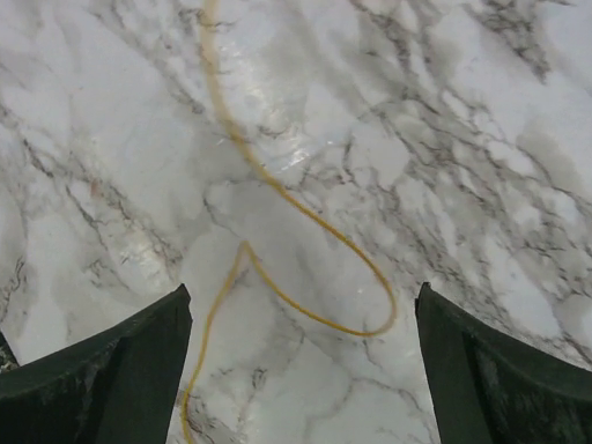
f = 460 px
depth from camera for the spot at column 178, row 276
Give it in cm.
28.3cm
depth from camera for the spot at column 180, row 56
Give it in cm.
30.0cm
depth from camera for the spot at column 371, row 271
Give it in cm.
28.0cm
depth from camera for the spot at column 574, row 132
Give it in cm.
28.6cm
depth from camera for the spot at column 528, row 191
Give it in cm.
28.3cm
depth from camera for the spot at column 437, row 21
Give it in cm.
29.8cm
